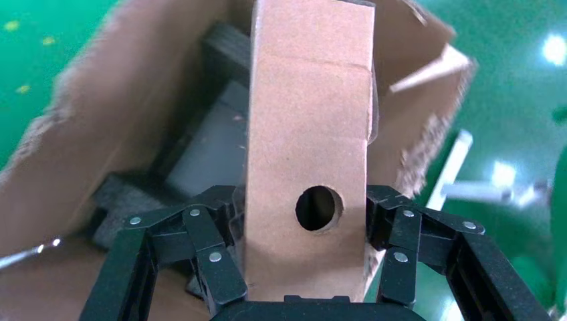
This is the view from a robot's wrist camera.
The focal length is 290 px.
Between the spot at [49, 40] and the spot at [496, 35], which is further from where the shot was taken? The spot at [496, 35]
Tell me the distance from the camera to the spot at [195, 182]. 0.474 m
How far from the spot at [49, 40] is the spot at [195, 182]? 0.305 m
Compute the depth of the spot at [517, 114] in camera coordinates. 0.632 m
Depth of the spot at [538, 20] from the viewer? 0.590 m
How far from the camera would you say the spot at [509, 108] is? 0.624 m
